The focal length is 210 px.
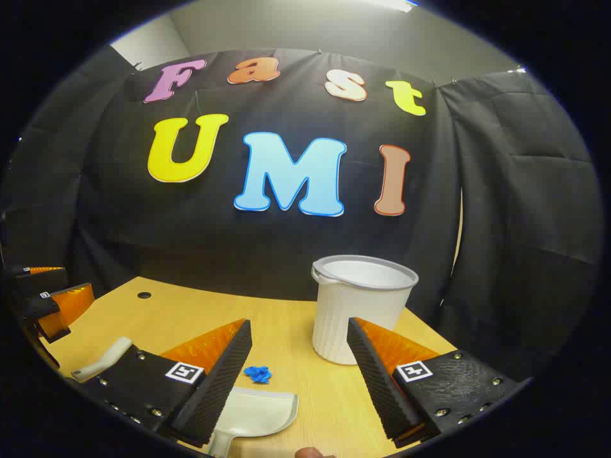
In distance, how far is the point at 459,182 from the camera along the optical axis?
2.701ft

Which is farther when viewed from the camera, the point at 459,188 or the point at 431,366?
the point at 459,188

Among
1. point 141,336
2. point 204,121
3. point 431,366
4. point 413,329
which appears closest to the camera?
point 431,366

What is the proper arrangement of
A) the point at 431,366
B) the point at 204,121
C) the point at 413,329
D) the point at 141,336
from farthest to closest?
the point at 204,121 > the point at 413,329 > the point at 141,336 > the point at 431,366

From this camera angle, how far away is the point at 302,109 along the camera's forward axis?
28.30 inches

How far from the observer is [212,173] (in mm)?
674

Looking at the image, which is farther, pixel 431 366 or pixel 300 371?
pixel 300 371

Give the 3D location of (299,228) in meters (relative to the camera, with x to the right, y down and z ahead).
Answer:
(-0.022, -0.001, 0.742)

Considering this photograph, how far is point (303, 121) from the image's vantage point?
725 mm

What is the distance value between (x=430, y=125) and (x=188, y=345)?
126.8 centimetres

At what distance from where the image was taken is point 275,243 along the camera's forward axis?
0.732 meters

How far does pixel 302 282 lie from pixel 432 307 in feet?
2.488

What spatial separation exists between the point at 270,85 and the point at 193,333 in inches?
42.37

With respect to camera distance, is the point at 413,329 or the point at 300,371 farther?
the point at 413,329

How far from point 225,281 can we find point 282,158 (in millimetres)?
571

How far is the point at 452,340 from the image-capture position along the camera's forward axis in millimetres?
686

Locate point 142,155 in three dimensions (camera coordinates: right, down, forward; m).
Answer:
(-0.679, -0.359, 0.595)

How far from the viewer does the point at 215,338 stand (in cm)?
10.6

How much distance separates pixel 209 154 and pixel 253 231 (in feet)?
1.253

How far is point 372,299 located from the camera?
0.319m

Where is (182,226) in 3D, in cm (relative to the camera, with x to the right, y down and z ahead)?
(-46.0, -1.5, 66.8)

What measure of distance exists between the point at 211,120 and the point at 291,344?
91.7 cm

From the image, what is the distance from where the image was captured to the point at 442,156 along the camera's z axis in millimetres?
810
